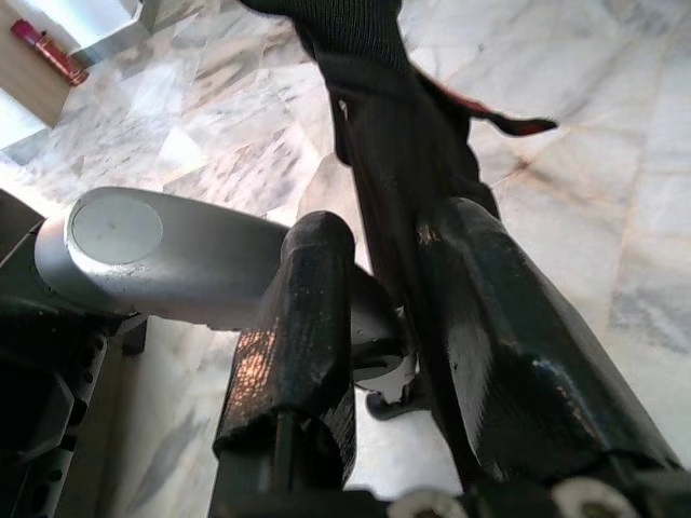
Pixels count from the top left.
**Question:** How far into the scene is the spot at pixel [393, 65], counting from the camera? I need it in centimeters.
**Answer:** It's about 11.0 centimeters away.

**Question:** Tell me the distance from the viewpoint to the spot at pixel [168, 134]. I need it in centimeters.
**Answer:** It's roughly 142.8 centimeters from the lens.

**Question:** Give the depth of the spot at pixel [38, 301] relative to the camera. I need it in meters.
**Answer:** Depth: 0.251 meters.

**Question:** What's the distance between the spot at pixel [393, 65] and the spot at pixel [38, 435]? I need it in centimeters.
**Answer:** Looks like 25.3 centimeters.

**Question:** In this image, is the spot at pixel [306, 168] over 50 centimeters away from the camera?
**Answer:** yes

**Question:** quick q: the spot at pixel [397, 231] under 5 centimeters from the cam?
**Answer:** no

